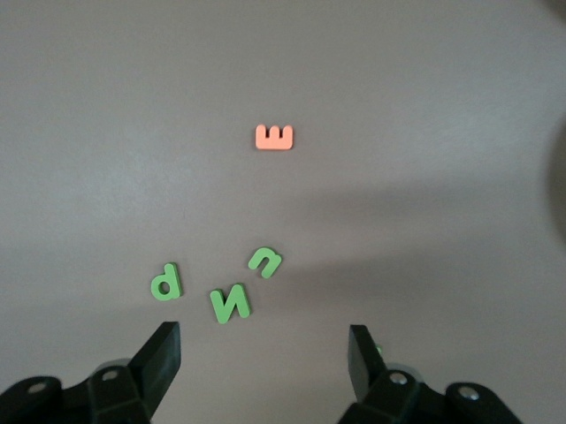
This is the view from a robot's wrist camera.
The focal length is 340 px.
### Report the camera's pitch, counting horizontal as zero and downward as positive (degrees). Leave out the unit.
86

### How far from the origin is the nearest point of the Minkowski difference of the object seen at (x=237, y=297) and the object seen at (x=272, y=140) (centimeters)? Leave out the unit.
12.1

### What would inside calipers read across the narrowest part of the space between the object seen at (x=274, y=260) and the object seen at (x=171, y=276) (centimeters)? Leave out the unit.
6.4

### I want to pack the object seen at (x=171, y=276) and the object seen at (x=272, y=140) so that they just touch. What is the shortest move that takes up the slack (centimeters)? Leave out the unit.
12.7

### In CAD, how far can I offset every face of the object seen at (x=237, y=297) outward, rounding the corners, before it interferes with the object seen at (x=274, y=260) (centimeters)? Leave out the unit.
1.6

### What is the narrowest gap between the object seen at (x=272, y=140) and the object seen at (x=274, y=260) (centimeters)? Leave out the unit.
8.7

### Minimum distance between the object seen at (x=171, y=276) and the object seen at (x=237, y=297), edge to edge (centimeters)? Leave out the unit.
2.6

